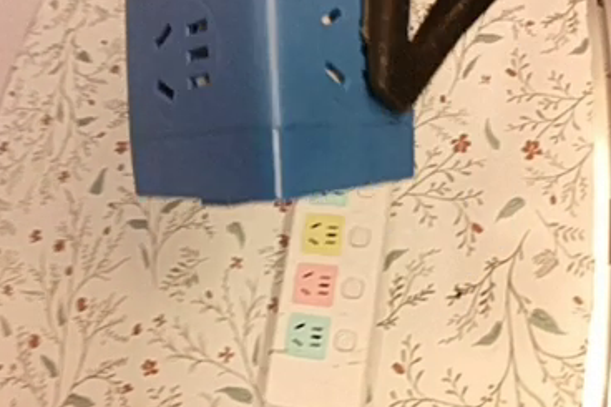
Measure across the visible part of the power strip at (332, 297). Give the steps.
Actual span ≈ 7.9 cm
Edge pixels: (281, 290), (378, 304)
Apparent span = √((378 - 281)² + (304 - 290)²) = 98 px
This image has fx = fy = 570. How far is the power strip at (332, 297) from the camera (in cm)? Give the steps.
Depth = focal length × actual span / apparent span = 570 × 7.9 / 98 = 45.9 cm
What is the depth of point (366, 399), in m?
0.438
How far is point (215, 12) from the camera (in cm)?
12.2
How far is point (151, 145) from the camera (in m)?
0.144
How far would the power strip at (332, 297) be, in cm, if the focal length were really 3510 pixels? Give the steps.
Depth = focal length × actual span / apparent span = 3510 × 7.9 / 98 = 282.9 cm
